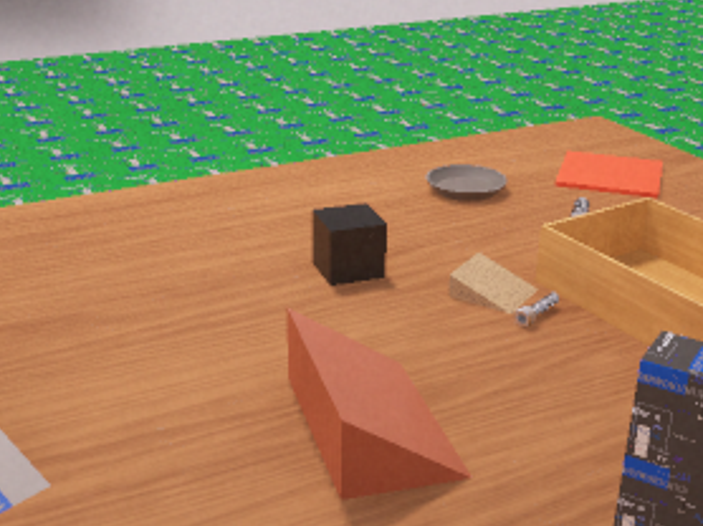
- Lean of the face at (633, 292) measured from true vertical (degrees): 0°
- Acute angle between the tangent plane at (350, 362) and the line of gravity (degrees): 56°
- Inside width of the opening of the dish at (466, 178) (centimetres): 8.1 centimetres
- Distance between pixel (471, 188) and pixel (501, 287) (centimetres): 24.7 centimetres
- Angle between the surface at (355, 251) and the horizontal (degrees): 90°
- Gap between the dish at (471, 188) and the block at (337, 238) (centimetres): 15.9 centimetres
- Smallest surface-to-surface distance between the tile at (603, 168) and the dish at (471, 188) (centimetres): 5.7 centimetres
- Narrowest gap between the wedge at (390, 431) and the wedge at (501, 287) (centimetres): 11.9 centimetres
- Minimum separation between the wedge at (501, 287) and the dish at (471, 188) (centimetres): 16.2 centimetres
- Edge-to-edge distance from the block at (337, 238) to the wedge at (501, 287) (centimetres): 6.2 centimetres
